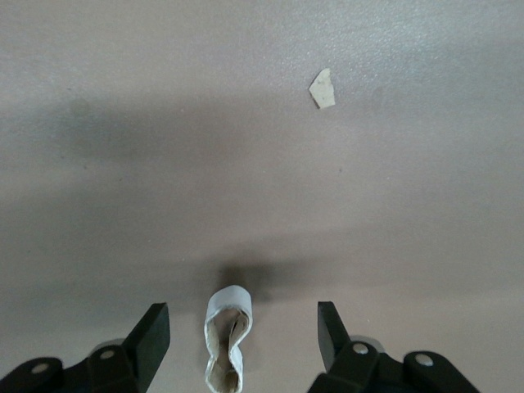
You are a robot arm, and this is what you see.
the small pale scrap at (322, 88) in-plane end effector correction = right: 4cm; up: 11cm
